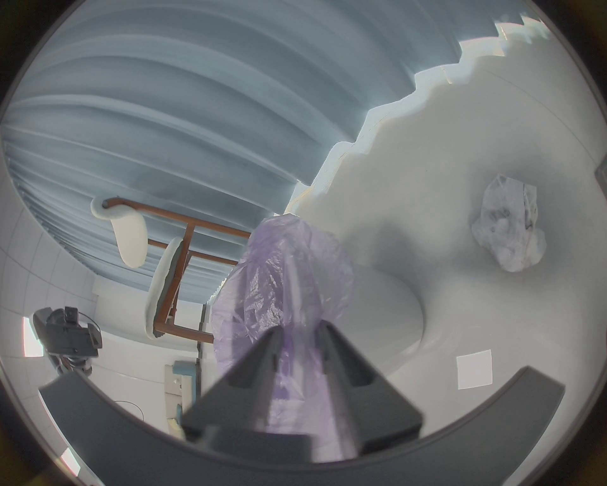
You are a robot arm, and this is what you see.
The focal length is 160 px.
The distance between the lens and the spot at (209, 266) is 1255 mm.
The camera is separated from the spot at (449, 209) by 205 mm.
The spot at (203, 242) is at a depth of 865 mm.
